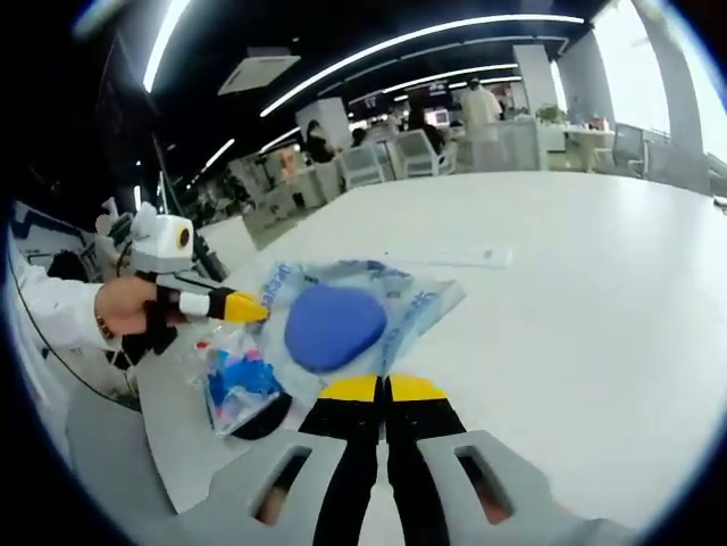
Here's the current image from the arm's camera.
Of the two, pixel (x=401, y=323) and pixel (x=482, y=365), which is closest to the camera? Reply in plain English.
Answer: Should be pixel (x=401, y=323).
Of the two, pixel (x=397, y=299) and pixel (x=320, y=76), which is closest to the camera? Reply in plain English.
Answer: Should be pixel (x=397, y=299).
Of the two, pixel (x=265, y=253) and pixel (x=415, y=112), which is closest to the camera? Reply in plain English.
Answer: Should be pixel (x=265, y=253).
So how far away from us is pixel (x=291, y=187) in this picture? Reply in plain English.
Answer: The depth is 4.522 metres.
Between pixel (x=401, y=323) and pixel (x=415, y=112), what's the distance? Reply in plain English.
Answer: Best guess: 2.899 metres.
